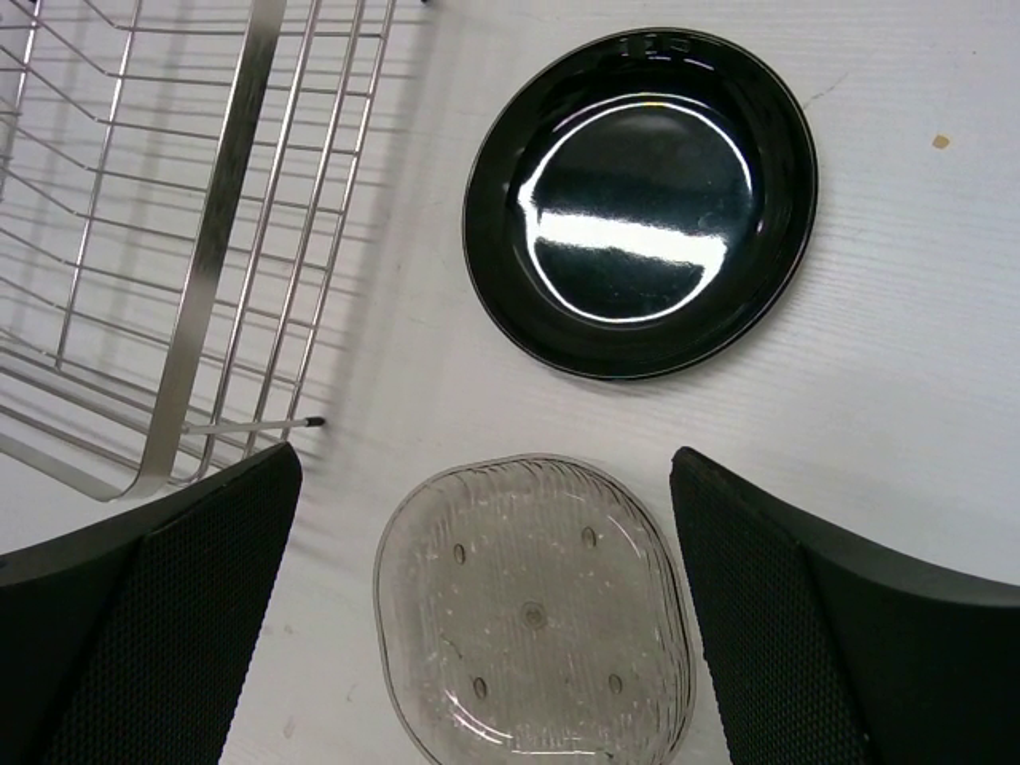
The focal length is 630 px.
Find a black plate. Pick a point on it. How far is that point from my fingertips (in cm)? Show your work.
Where the fingertips would meet: pixel (483, 461), depth ≈ 14.9 cm
Black plate: pixel (643, 190), depth ≈ 26.8 cm
Forward = object depth - fingertip depth = 26.8 - 14.9 = 11.9 cm
Right of the fingertips ≈ 6.3 cm
Down from the fingertips ≈ -10.3 cm
Total distance = √(forward² + right² + down²) = √(11.9² + 6.3² + (-10.3)²) = 17.0 cm
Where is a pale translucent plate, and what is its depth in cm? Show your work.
Pixel: (529, 612)
Edge pixels: (376, 610), (681, 610)
Apparent size = 681 - 376 = 305 px
Real size ≈ 14.2 cm
Depth = focal length × real size / apparent size = 630 × 14.2 / 305 = 29.3 cm
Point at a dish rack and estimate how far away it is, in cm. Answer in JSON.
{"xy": [182, 136], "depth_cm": 39.9}
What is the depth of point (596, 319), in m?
0.269
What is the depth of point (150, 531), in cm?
9.0
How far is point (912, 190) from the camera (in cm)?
23.7
